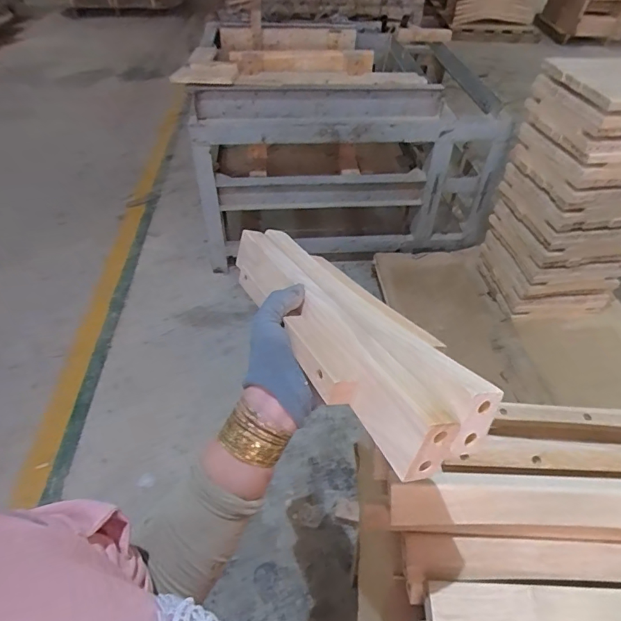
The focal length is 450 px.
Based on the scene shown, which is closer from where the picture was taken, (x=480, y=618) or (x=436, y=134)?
(x=480, y=618)

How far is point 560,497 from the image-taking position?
0.467 meters

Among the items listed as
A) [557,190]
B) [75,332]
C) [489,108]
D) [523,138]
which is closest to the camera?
[557,190]

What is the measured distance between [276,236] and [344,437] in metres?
1.176

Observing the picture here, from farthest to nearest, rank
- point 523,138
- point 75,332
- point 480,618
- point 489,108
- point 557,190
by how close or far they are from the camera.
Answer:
point 75,332 > point 489,108 > point 523,138 > point 557,190 > point 480,618

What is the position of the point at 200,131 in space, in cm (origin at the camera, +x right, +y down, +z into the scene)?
(-44.4, -72.3, 181.2)

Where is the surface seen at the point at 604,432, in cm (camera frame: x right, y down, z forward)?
(38.8, 16.1, 59.3)

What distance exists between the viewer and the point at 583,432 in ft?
1.949

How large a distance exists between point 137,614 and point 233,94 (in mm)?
1837

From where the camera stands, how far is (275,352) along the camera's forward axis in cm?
38.3

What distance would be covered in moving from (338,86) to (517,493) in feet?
5.666

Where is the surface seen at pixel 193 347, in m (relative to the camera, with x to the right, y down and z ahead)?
(-0.511, 0.159, 1.967)

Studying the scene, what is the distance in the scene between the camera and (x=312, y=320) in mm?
415

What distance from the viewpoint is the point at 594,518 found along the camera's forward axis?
1.511 feet

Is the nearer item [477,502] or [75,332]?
[477,502]

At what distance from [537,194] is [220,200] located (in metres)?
1.299

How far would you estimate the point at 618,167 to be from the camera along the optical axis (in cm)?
148.2

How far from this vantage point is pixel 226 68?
182.3 centimetres

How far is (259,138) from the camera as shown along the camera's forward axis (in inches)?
71.46

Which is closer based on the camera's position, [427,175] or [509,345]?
[509,345]

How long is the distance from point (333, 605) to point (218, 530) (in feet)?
3.582

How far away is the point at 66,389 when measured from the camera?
201.5 cm

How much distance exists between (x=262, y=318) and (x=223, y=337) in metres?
1.634
